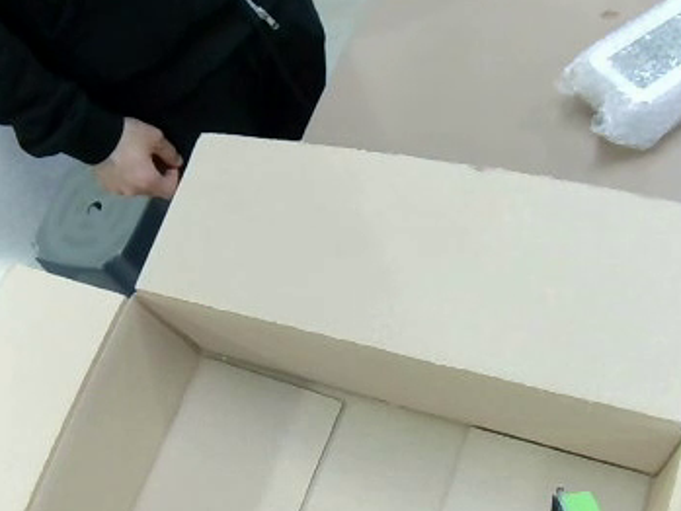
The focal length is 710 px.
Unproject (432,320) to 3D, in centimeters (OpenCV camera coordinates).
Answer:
(5.0, 3.5, 38.1)

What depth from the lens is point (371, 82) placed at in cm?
62.8

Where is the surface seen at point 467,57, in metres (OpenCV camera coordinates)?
(0.113, -0.179, 0.611)

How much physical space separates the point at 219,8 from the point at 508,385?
0.554 metres

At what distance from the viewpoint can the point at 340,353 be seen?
415 mm

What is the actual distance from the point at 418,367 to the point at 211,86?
523mm

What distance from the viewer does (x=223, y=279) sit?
434 mm

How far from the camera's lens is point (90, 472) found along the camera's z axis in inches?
17.49

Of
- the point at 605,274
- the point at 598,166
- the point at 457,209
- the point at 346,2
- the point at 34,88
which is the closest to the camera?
the point at 605,274

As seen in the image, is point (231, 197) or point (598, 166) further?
point (598, 166)

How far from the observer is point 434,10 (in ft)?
2.144

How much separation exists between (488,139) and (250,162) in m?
0.208

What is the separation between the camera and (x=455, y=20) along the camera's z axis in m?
0.639

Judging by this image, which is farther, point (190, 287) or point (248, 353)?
point (248, 353)

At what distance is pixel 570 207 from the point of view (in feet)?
1.249

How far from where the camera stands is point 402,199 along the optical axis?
41.6cm

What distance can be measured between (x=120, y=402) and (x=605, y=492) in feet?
1.077

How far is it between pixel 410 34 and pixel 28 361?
443mm

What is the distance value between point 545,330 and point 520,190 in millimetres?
85

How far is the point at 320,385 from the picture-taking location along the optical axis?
0.493m

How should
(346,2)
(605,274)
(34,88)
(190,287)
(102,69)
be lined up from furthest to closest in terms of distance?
(346,2) → (102,69) → (34,88) → (190,287) → (605,274)

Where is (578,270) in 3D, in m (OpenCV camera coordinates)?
(0.128, 0.006, 0.365)

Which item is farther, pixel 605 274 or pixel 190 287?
pixel 190 287
